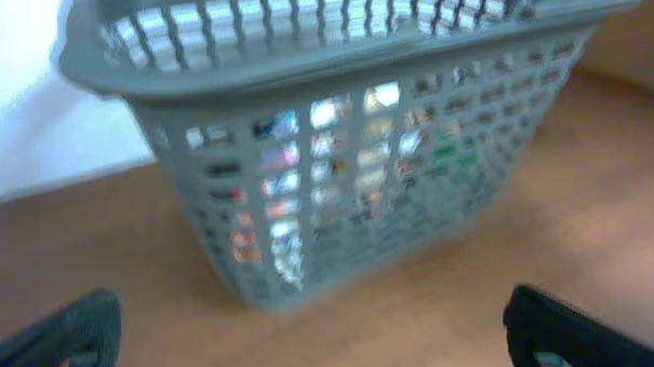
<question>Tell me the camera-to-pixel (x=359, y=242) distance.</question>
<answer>Approx. 33.5 cm.</answer>
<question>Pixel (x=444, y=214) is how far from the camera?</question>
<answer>Approx. 38.4 cm.</answer>
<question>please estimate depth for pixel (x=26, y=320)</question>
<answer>Approx. 36.4 cm.</answer>
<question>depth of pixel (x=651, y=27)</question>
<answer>Approx. 74.9 cm.</answer>
